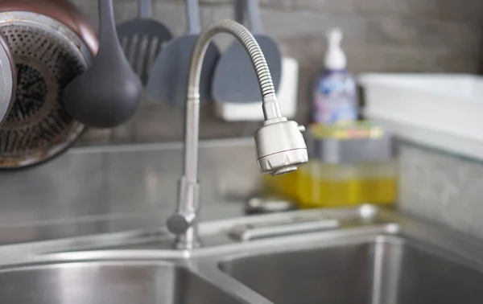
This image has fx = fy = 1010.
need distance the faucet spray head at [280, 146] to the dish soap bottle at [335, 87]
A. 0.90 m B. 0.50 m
B.

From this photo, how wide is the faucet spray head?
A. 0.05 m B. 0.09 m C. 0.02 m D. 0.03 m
A.

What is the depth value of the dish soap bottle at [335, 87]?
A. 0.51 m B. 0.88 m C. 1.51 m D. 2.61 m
C.

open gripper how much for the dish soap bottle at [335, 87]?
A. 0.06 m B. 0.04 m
A.

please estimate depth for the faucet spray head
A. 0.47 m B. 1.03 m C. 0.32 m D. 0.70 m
B.

